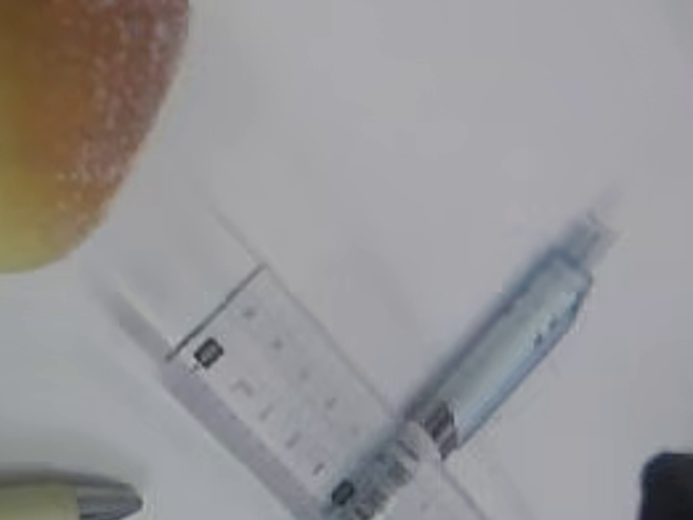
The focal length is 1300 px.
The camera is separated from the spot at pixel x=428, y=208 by 0.277 metres.
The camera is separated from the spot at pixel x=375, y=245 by 0.274 metres.
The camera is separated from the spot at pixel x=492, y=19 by 0.270 metres.
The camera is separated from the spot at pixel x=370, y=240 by 0.273 metres.
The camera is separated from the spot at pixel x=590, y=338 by 0.307 metres.
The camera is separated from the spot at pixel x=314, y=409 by 0.277 metres.
